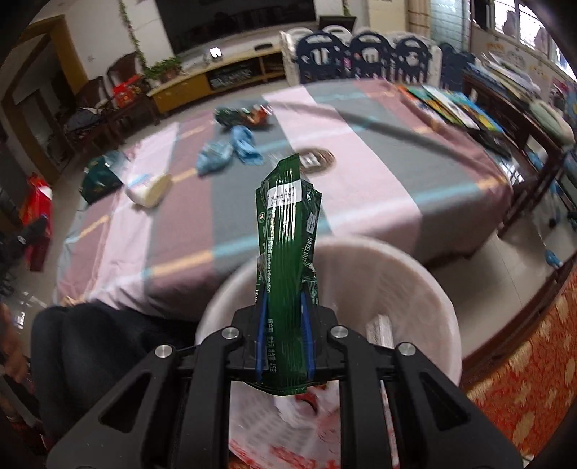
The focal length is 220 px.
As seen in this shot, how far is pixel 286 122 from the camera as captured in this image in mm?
453

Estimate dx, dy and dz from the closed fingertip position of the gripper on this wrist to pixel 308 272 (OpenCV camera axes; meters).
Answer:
(0.011, -0.015, -0.008)

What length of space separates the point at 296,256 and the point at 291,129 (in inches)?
15.42

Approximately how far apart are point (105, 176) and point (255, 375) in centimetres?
59.9

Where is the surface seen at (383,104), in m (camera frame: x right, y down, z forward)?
(0.244, -0.326, 0.450)

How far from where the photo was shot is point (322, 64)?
1190 millimetres

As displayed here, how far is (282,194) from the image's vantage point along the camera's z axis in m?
0.13

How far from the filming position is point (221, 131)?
18.89 inches

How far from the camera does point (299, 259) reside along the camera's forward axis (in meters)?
0.11

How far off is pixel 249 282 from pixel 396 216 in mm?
205

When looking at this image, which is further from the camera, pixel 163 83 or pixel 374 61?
pixel 163 83

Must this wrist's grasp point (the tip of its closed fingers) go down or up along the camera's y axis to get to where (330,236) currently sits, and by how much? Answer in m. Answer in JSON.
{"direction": "up", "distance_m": 0.034}

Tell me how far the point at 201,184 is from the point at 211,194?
4.0 centimetres

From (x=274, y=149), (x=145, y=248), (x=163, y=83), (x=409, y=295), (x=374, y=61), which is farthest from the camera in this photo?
(x=163, y=83)

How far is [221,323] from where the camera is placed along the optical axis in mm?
223

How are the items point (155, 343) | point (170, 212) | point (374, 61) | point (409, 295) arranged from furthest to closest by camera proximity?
point (374, 61) > point (170, 212) > point (155, 343) > point (409, 295)

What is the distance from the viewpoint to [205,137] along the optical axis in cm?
48.0

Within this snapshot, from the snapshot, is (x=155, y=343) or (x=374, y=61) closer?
(x=155, y=343)

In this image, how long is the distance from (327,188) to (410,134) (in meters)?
0.22

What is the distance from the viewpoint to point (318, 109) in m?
0.43

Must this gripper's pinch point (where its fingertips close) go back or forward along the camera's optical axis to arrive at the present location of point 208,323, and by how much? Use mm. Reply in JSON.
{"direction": "forward", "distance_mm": 90}

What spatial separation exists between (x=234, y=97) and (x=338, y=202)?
83.96 inches

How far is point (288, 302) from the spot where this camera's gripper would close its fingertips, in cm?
2.3

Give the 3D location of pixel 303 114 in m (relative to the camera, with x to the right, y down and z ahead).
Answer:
(0.039, -0.277, 0.460)

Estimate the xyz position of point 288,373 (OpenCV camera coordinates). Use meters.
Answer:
(0.001, 0.067, 0.092)

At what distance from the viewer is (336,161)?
34.8 centimetres

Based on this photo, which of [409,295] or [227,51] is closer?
[409,295]
